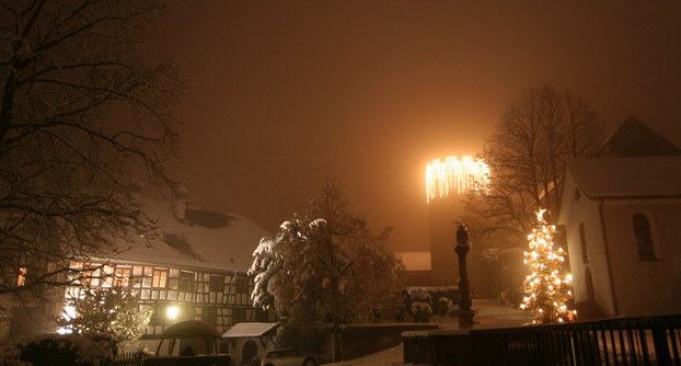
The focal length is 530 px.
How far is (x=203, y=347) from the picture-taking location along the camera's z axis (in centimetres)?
4197

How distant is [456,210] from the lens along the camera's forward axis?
60376mm

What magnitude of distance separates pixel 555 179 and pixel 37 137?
30.3 m

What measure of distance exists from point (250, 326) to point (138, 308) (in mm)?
15756

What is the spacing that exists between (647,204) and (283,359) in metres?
24.0

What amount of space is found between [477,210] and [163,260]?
91.1ft

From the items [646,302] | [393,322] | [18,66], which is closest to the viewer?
[18,66]

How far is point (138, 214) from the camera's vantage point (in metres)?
13.5

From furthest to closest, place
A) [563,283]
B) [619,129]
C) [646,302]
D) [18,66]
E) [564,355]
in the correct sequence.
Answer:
[619,129], [646,302], [563,283], [18,66], [564,355]

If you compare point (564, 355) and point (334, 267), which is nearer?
point (564, 355)

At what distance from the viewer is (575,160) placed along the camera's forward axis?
33.1 metres

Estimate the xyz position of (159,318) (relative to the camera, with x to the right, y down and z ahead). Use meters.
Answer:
(-14.66, 11.02, 45.20)

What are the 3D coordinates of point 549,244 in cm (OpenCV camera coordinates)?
(912, 270, 2241)

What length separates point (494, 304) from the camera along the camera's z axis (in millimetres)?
45841

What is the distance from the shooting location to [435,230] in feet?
200

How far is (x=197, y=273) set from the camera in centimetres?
4981

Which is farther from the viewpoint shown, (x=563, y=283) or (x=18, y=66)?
(x=563, y=283)

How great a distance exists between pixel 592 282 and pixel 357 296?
47.8ft

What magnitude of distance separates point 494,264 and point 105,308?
3394cm

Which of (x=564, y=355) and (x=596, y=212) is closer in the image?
(x=564, y=355)

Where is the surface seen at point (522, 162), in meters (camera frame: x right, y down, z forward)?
(12.13, -1.34, 34.01)

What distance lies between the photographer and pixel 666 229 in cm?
2983

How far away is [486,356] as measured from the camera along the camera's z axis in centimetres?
1004
